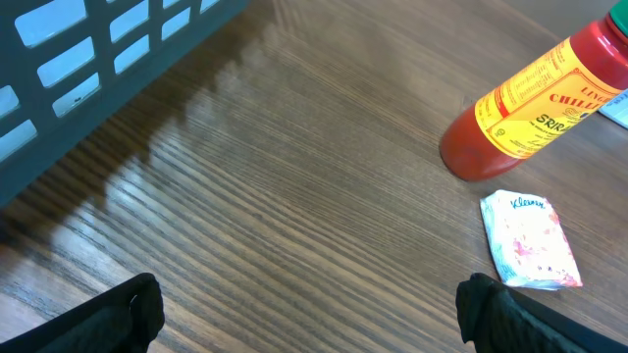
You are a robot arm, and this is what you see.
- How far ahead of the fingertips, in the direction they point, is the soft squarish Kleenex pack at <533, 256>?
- Approximately 11.4cm.
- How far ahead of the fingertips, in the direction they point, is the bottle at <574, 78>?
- Approximately 12.8cm.
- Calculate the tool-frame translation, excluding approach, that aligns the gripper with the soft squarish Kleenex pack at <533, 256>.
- It's 16.2cm right and 8.3cm down in the gripper's frame.
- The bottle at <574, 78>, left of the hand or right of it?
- The answer is right.
